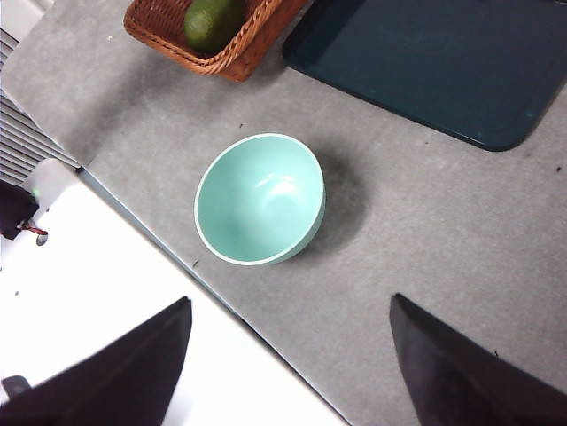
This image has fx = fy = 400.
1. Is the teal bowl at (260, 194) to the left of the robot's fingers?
Yes.
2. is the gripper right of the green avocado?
Yes.
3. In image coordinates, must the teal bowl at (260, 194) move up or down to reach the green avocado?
Up.
